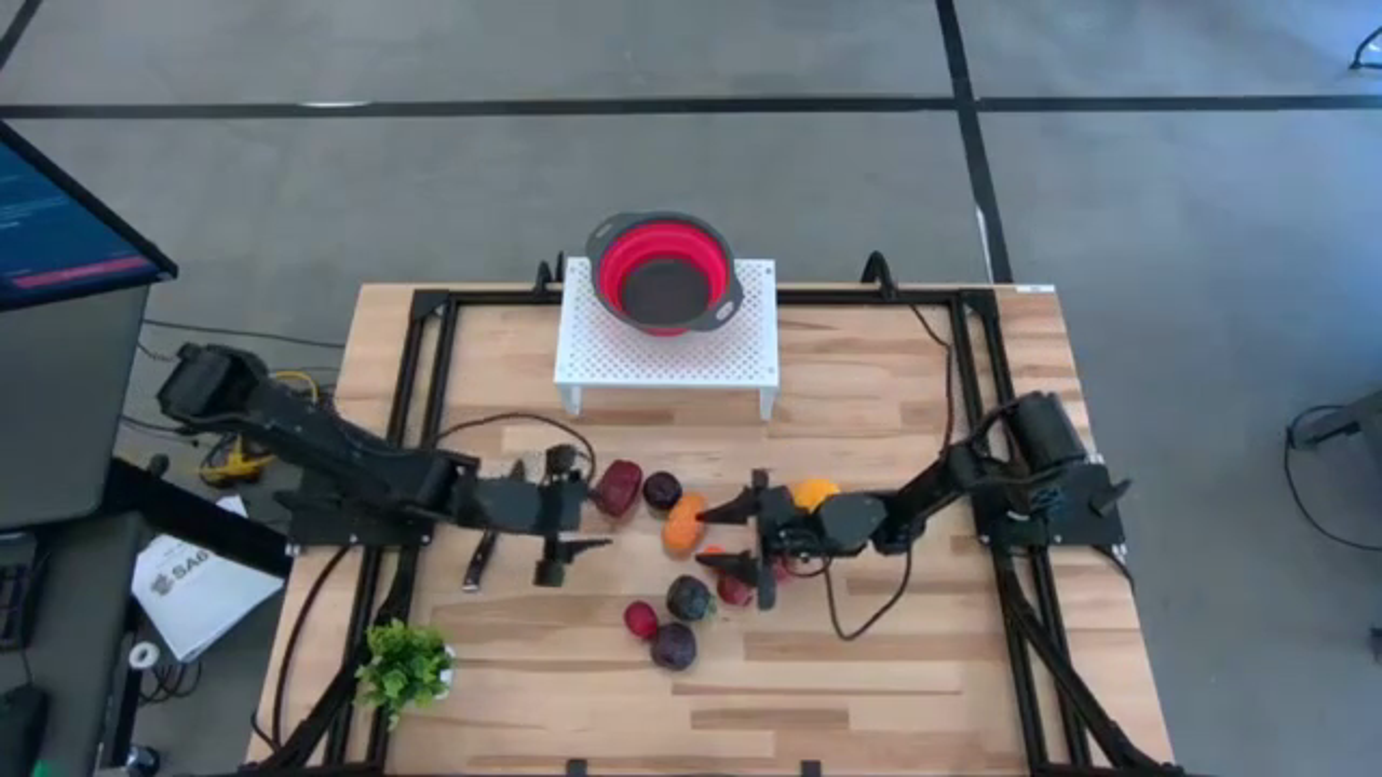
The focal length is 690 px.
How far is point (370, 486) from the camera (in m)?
0.877
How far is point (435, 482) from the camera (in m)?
0.789
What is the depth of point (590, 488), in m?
0.920
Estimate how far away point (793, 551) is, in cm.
86.2
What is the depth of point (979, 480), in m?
0.702
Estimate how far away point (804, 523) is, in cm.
86.7
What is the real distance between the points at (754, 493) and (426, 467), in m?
0.409
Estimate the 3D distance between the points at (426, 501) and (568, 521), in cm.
16.2
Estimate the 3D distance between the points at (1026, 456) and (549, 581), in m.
0.560
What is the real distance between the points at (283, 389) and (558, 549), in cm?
35.9
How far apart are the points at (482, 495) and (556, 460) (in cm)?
15.3
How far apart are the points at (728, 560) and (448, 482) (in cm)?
34.9
